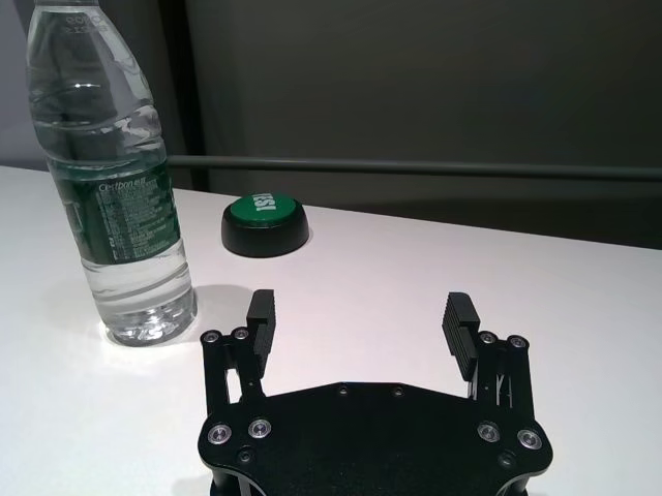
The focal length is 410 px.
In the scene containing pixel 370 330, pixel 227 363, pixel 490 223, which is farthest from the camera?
pixel 490 223

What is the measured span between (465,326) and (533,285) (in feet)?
0.742

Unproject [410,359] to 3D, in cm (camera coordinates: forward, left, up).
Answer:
(27.2, -5.1, -7.1)

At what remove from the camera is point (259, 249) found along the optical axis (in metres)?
0.379

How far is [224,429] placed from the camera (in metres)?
0.103

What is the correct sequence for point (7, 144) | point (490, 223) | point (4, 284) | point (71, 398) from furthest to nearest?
point (490, 223) > point (7, 144) > point (4, 284) > point (71, 398)

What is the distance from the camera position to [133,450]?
0.698 feet

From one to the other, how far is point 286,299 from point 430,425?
0.235 metres

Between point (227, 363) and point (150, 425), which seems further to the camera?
point (150, 425)

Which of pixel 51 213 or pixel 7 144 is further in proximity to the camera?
pixel 7 144

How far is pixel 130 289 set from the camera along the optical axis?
249mm

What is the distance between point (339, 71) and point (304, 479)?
2.801ft

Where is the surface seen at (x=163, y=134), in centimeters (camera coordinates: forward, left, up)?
(96.6, 40.3, 28.0)

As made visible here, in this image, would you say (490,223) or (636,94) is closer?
(636,94)

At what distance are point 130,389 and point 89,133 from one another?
0.151 meters

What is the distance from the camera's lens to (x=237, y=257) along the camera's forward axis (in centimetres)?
38.2

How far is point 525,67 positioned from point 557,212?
0.329 m

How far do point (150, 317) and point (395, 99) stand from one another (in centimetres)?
73.0

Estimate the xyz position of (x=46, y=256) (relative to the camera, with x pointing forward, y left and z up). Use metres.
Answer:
(0.381, 0.271, -0.004)

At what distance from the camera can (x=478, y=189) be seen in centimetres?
92.6

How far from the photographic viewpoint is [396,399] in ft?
0.361

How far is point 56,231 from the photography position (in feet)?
1.390

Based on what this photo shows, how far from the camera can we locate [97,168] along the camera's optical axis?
20.9 cm
